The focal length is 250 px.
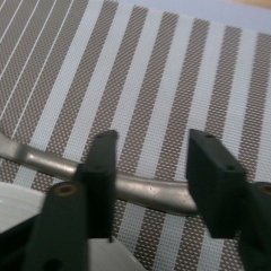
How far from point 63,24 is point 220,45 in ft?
0.37

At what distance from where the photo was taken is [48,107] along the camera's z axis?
157 mm

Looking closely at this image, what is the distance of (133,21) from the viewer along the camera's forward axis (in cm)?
17.8

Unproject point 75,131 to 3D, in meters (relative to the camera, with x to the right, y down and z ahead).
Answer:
(-0.038, -0.002, 0.152)

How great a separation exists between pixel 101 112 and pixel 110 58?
40mm

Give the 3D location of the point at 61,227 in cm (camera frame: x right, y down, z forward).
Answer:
(-1.7, 2.1, 5.5)

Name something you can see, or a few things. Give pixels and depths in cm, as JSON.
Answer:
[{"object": "grey metal knife", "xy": [4, 142], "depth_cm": 15.0}]

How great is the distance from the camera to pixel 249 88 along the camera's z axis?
6.39 inches

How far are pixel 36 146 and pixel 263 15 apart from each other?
7.24 inches

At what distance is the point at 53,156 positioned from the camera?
147mm

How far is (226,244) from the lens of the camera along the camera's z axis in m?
0.13

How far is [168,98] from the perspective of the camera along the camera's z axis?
0.16 metres

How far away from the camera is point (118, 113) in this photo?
156 millimetres

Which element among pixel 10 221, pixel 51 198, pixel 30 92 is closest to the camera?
pixel 51 198

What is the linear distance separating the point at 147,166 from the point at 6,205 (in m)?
0.08

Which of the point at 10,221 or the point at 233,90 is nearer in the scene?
the point at 10,221

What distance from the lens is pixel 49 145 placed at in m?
0.15

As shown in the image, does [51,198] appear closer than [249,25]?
Yes
